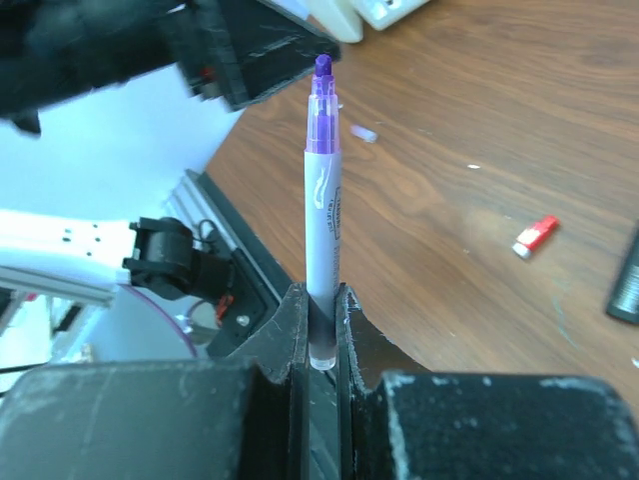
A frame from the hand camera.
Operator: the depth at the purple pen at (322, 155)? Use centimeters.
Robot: around 11.1 centimeters
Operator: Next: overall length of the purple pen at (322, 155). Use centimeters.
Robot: around 9.8 centimeters
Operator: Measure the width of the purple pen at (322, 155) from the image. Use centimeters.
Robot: around 1.0 centimeters
